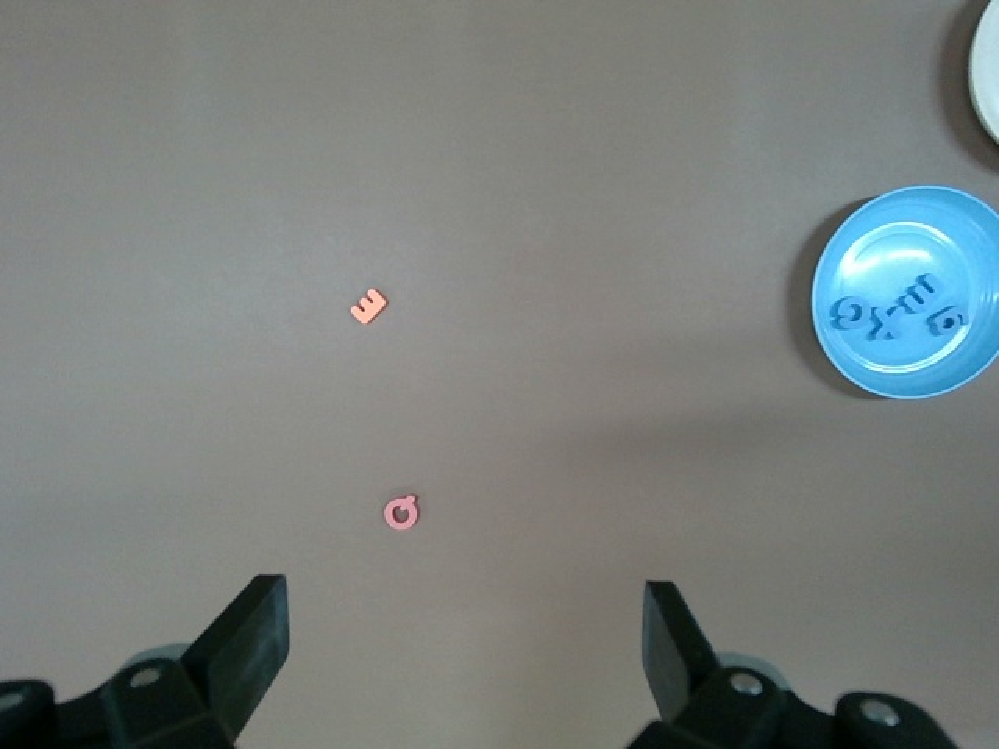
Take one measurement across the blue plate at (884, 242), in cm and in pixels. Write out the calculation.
Physical size ≈ 19.7 cm
Edge pixels: (904, 188), (904, 398)
Size in pixels = 398 − 188 = 210 px
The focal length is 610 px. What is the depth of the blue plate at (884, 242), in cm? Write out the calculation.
Distance from the camera = focal length × physical size / size in pixels = 610 × 19.7 / 210 = 57.2 cm
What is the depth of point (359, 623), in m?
0.630
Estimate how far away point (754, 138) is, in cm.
57.0
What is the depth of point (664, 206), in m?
0.578
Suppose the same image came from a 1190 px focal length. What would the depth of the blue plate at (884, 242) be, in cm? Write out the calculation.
Distance from the camera = focal length × physical size / size in pixels = 1190 × 19.7 / 210 = 111.6 cm
